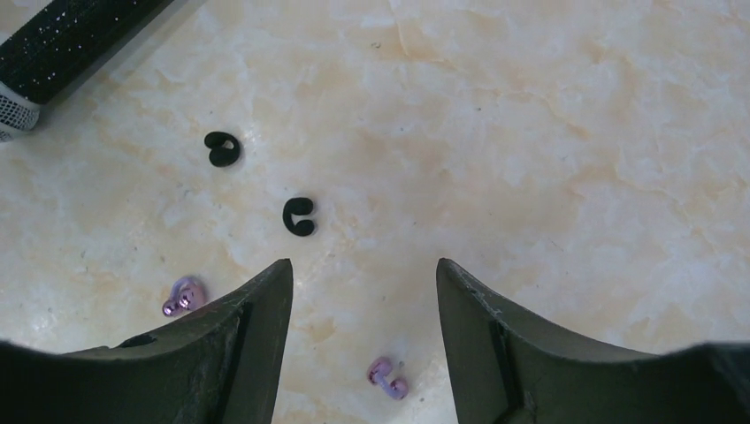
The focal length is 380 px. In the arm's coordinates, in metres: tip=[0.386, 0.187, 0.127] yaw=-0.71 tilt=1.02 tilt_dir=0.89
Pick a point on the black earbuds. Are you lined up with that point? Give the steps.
Black earbuds: pixel (299, 216)
Where the gripper would land if lowered vertically: (377, 269)
Offset right in the image ≈ -0.054 m
Offset up in the image ≈ 0.037 m
Image right, in the arm's axes = (cos(yaw), sin(yaw)) = (cos(-0.71), sin(-0.71)) = (0.758, -0.652)
Image up, in the arm's axes = (-sin(yaw), cos(yaw)) = (0.652, 0.758)
Move = offset right × image right + offset up × image up = -0.054 × (0.758, -0.652) + 0.037 × (0.652, 0.758) = (-0.017, 0.063) m
Target = tip + move = (0.386, 0.187) + (-0.017, 0.063) = (0.369, 0.250) m
Distance to move = √((-0.017)² + 0.063²) = 0.065 m
Lined up (within 0.02 m)? 0.065 ≥ 0.02, so no
